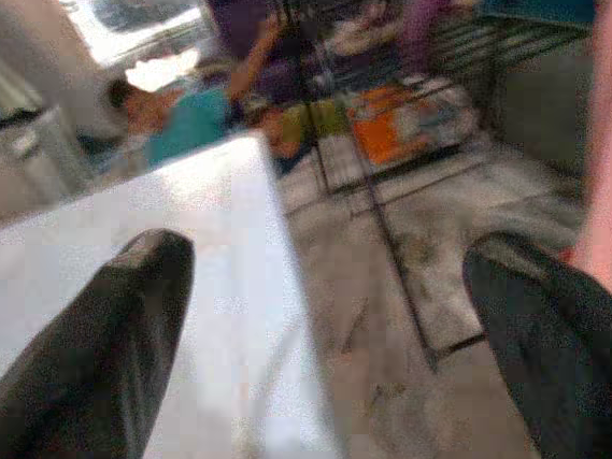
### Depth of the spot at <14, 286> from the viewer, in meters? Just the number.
0.322

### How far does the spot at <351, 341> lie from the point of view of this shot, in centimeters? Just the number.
112.3

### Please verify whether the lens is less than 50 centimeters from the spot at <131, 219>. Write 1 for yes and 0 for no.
1

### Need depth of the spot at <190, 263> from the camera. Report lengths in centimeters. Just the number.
10.2

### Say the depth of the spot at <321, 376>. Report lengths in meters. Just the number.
0.186

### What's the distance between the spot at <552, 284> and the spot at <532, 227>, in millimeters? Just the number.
1310

